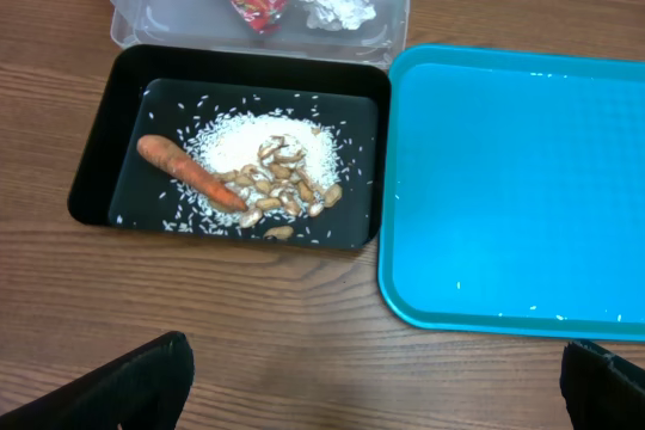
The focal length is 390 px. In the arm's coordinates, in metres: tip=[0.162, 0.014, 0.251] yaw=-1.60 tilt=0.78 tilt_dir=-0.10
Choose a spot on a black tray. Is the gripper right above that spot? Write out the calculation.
Black tray: at (98, 155)
Where the gripper would land: (355, 346)
Gap right in the image ≈ -0.239 m
Gap up in the image ≈ 0.161 m
Image right, in the arm's axes = (cos(yaw), sin(yaw)) = (cos(-1.60), sin(-1.60)) = (-0.029, -1.000)
Image up, in the arm's axes = (-sin(yaw), cos(yaw)) = (1.000, -0.029)
Move = gap right × image right + gap up × image up = -0.239 × (-0.029, -1.000) + 0.161 × (1.000, -0.029) = (0.168, 0.234) m
New position = tip + move = (0.162, 0.014) + (0.168, 0.234) = (0.330, 0.248) m
Distance to move = √(0.168² + 0.234²) = 0.288 m
Lined up (within 0.02 m)? 0.288 ≥ 0.02, so no
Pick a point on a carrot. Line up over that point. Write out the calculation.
Carrot: at (186, 173)
Where the gripper would land: (355, 346)
Gap right in the image ≈ -0.160 m
Gap up in the image ≈ 0.149 m
Image right, in the arm's axes = (cos(yaw), sin(yaw)) = (cos(-1.60), sin(-1.60)) = (-0.029, -1.000)
Image up, in the arm's axes = (-sin(yaw), cos(yaw)) = (1.000, -0.029)
Move = gap right × image right + gap up × image up = -0.160 × (-0.029, -1.000) + 0.149 × (1.000, -0.029) = (0.154, 0.156) m
New position = tip + move = (0.162, 0.014) + (0.154, 0.156) = (0.316, 0.170) m
Distance to move = √(0.154² + 0.156²) = 0.219 m
Lined up to begin with (within 0.02 m)? 0.219 ≥ 0.02, so no
